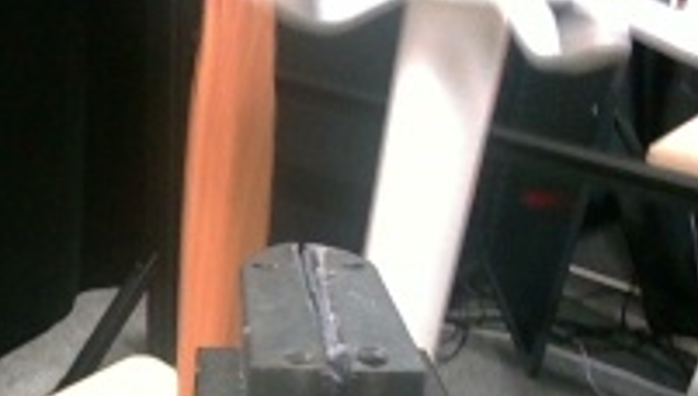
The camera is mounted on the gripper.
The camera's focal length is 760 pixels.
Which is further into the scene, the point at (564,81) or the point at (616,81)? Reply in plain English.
Looks like the point at (564,81).
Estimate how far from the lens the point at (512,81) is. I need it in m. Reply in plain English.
About 2.00 m from the camera.
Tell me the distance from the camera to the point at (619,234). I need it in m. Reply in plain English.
2.20 m.
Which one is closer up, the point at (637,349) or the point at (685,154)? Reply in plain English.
The point at (685,154), I think.
